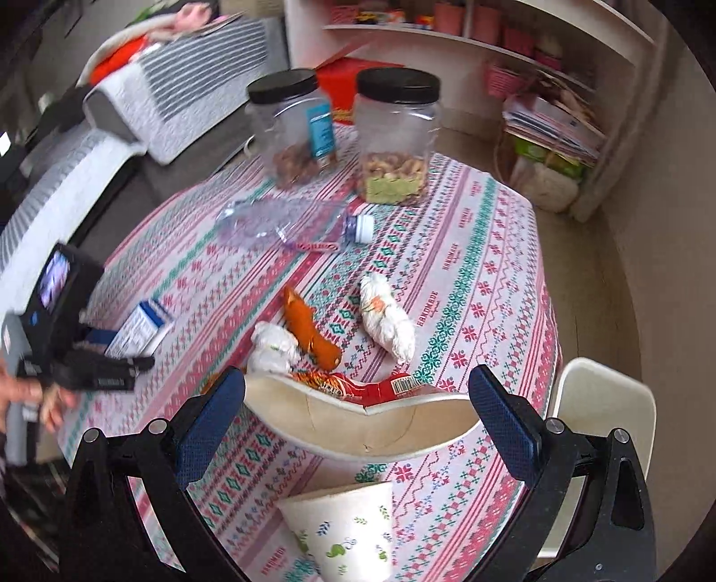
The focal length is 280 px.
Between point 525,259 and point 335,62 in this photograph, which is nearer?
point 525,259

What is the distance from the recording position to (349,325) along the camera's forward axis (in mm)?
269

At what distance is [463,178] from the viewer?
0.38 metres

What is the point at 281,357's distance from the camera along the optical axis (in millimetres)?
215

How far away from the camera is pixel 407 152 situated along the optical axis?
0.29 metres

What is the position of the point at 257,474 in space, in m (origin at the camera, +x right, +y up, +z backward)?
(-0.090, -0.161, -0.193)

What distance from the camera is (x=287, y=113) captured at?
0.905ft

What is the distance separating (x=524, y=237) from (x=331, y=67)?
877 millimetres

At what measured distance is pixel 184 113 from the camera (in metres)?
0.54

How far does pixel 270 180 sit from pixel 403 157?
21.9 cm

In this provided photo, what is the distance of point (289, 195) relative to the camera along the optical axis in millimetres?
374

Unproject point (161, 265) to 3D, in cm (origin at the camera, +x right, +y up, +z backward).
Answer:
(-27.4, 3.7, -31.1)

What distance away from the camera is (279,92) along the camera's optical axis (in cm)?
25.0

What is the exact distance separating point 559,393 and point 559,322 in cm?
43.8

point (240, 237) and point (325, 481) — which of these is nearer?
point (325, 481)

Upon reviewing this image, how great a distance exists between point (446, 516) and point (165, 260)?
44.5cm

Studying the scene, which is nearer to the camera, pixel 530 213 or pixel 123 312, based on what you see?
pixel 123 312

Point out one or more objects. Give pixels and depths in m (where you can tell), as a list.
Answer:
- quilted sofa (54, 193)
- crushed clear bottle (287, 224)
- white chair (600, 412)
- crushed red paper cup (363, 421): 0.145 m
